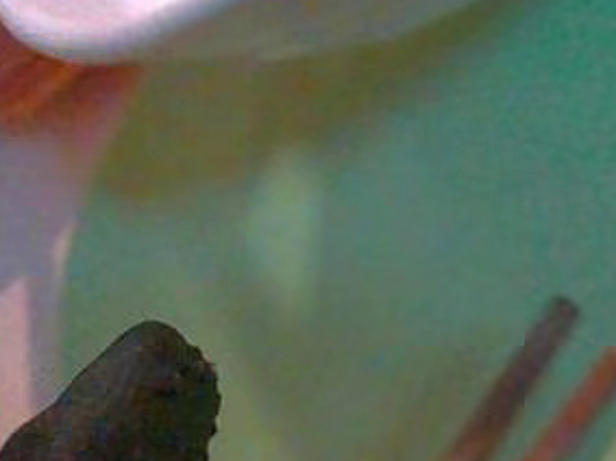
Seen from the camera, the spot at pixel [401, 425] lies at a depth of 5 inches.
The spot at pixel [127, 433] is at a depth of 3 inches.
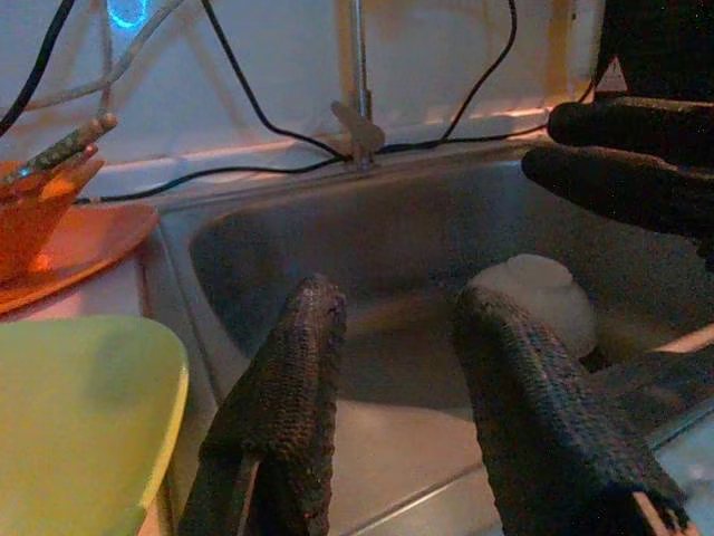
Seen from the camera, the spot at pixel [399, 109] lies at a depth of 24 inches.
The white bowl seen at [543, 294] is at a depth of 19 inches.
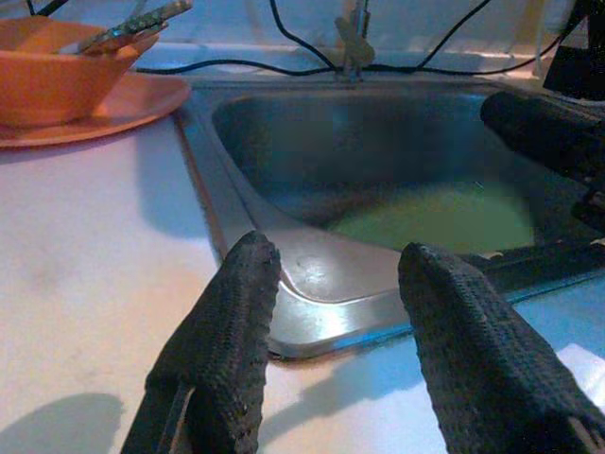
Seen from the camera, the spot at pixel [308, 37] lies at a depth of 21 inches.
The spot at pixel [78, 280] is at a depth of 6 inches.
